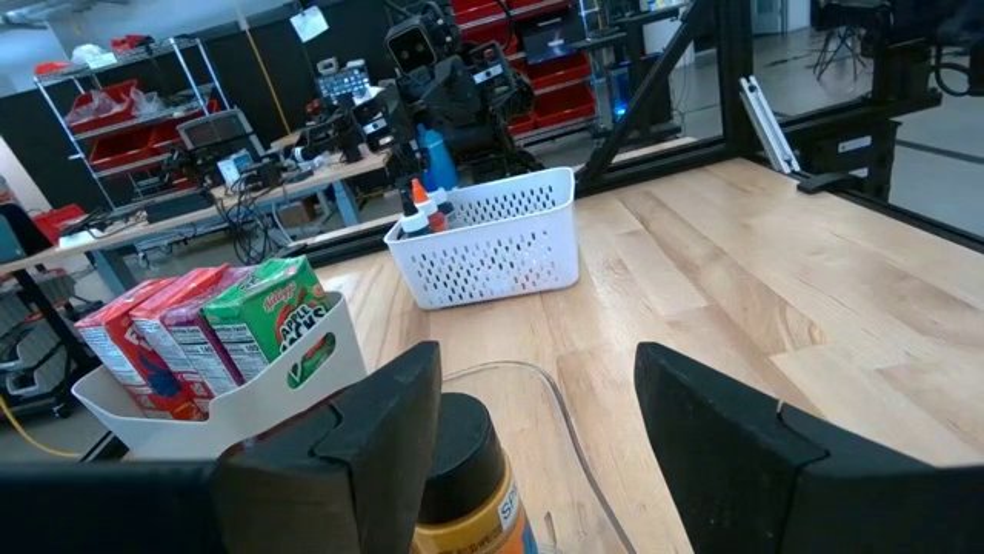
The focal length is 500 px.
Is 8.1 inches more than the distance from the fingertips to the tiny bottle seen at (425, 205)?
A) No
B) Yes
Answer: A
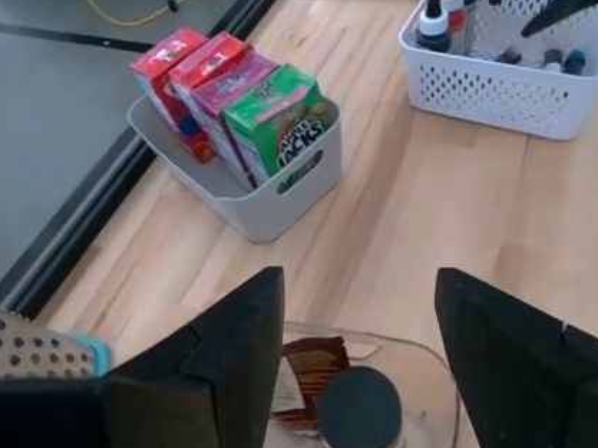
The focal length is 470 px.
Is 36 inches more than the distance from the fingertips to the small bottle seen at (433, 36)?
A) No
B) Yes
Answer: B
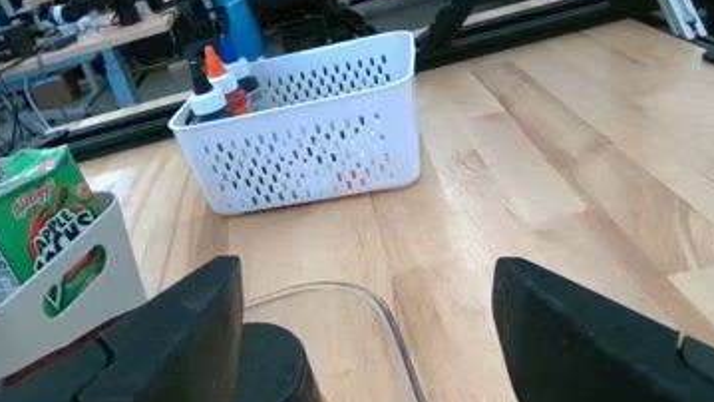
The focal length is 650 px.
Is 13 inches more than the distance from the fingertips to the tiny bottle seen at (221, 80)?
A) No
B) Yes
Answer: A
